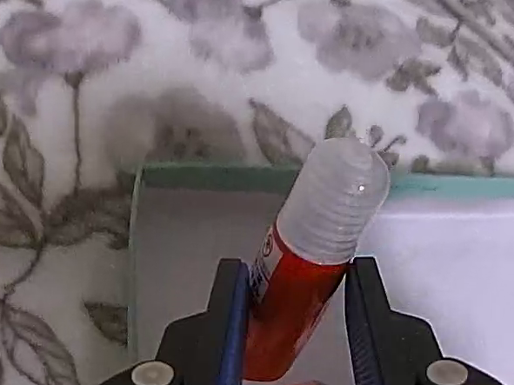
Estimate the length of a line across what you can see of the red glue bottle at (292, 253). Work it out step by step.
Physical span ≈ 1.9 cm
Opposite edges: (264, 239), (341, 279)
Span in pixels = sqrt((341 - 264)^2 + (279 - 239)^2) = 87 px
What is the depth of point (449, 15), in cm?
33.4
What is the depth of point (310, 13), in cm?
28.4
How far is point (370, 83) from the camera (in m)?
0.274
